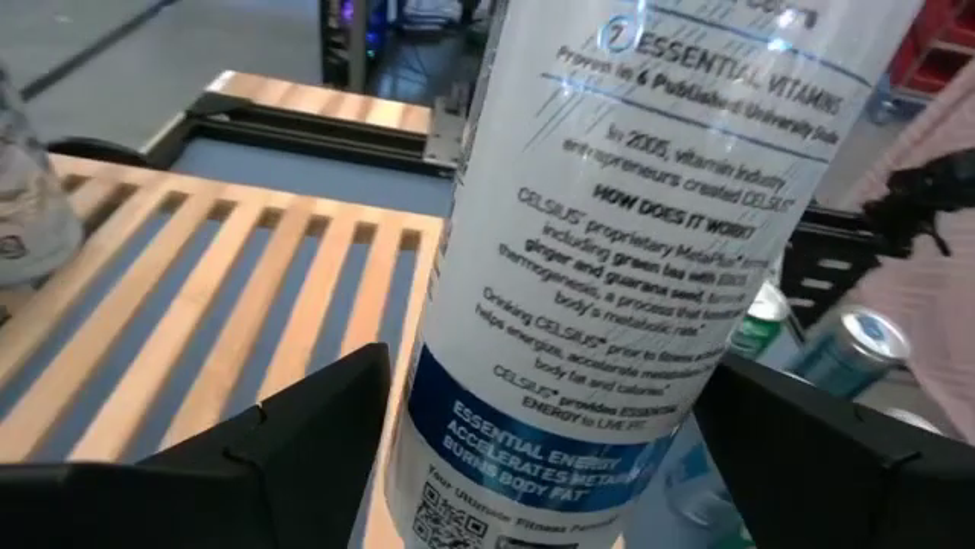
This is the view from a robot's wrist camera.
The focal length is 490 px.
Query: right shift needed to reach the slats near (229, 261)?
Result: No
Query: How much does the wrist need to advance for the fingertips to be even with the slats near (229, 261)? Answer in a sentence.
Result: To be level with the slats near (229, 261), the gripper must still advance 0.138m.
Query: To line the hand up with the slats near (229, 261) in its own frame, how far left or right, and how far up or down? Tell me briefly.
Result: It's 0.143m to the left and 0.021m down.
